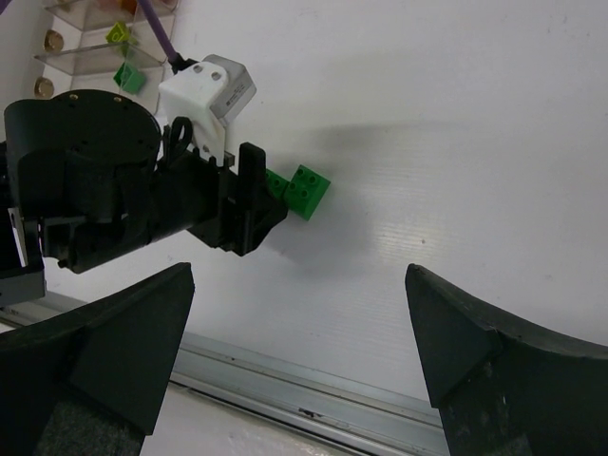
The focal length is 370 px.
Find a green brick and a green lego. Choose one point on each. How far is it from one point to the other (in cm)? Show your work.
Green brick: pixel (305, 192), depth ≈ 37.2 cm
Green lego: pixel (129, 78), depth ≈ 50.3 cm
Gap across the image ≈ 29.4 cm
Depth gap = 50.3 − 37.2 = 13.1 cm
Straight-line distance = √(gap across the image² + depth gap²) = √(29.4² + 13.1²) = 32.2 cm
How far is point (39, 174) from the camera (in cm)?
18.1
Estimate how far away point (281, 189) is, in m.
0.39
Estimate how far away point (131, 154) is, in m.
0.20
